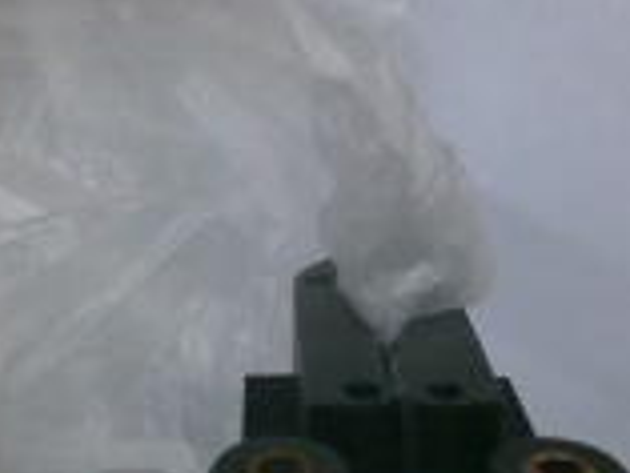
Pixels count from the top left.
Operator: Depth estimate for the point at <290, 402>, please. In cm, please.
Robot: 8.7 cm
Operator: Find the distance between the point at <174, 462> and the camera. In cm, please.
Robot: 13.9 cm
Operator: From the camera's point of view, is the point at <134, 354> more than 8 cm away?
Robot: yes
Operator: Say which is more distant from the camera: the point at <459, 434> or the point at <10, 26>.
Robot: the point at <10, 26>
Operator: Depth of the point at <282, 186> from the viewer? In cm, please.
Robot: 17.2 cm
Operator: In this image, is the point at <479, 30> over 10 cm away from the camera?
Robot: yes
